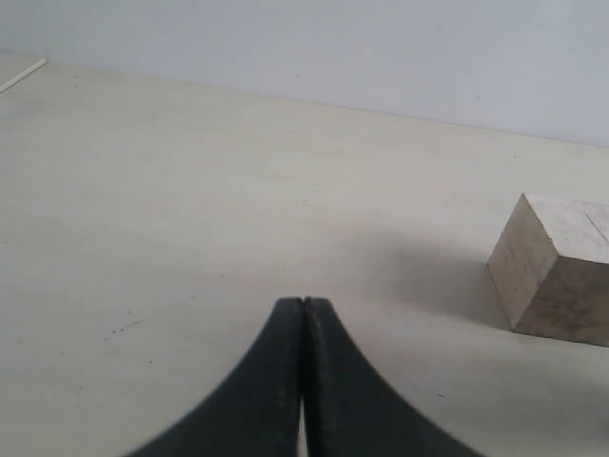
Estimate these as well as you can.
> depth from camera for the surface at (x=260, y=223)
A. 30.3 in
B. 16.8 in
B. 16.8 in
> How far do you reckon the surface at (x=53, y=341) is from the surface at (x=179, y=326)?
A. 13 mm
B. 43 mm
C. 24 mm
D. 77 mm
D. 77 mm
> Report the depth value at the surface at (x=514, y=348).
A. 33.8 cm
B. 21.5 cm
A. 33.8 cm
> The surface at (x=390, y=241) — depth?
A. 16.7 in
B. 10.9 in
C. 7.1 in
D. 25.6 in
A. 16.7 in
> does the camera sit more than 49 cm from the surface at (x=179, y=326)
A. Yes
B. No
B. No
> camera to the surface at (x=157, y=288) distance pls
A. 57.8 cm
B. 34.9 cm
B. 34.9 cm
